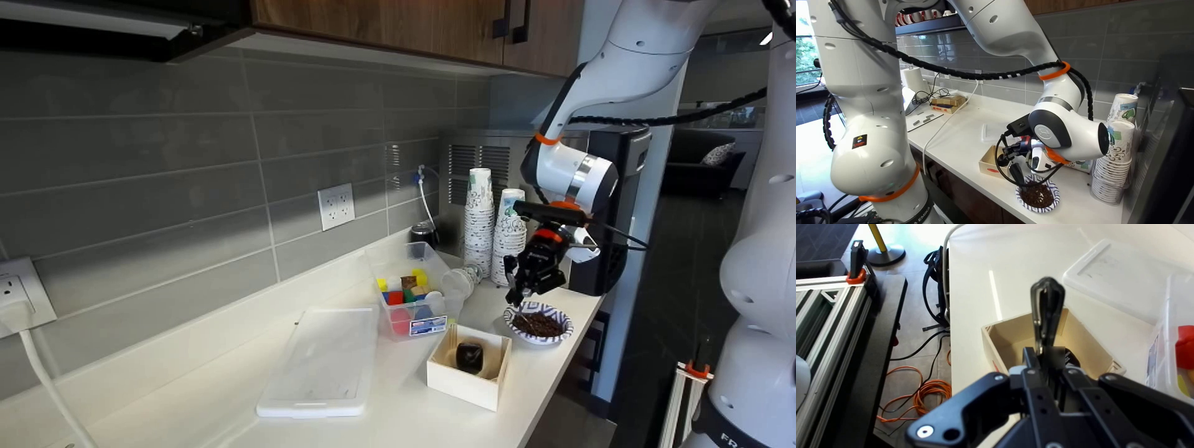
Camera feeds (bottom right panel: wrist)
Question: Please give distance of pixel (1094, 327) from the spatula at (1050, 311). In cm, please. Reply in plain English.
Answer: Pixel (1094, 327) and the spatula at (1050, 311) sit about 27.8 cm from each other.

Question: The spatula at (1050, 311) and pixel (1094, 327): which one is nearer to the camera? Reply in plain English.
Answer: Measured from the camera, the closer of the spatula at (1050, 311) and pixel (1094, 327) is the spatula at (1050, 311).

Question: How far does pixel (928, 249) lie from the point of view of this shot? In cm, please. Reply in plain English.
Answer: Measured from the camera, pixel (928, 249) is 221.0 cm away.

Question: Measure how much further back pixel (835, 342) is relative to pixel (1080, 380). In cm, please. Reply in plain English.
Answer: Along the optical axis, pixel (835, 342) is offset behind pixel (1080, 380) by 22.0 cm.

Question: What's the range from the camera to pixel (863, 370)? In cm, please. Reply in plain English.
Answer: Pixel (863, 370) appears at a camera distance of 35.0 cm.

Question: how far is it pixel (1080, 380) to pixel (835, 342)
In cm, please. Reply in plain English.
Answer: A straight line from pixel (1080, 380) to pixel (835, 342) would be 35.8 cm long.

